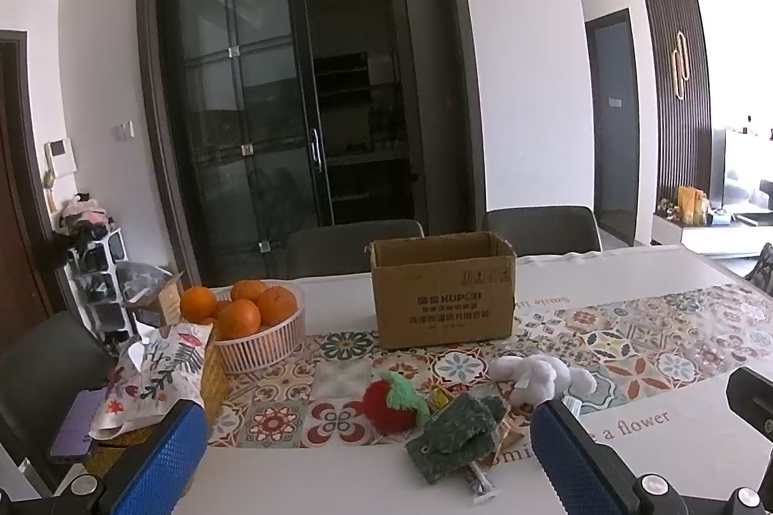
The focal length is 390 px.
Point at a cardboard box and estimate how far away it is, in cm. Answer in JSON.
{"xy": [449, 287], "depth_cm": 60.7}
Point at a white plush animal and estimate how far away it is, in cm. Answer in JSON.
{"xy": [541, 377], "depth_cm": 45.7}
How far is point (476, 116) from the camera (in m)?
1.570
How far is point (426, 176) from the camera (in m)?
1.916
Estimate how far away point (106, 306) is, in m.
1.736
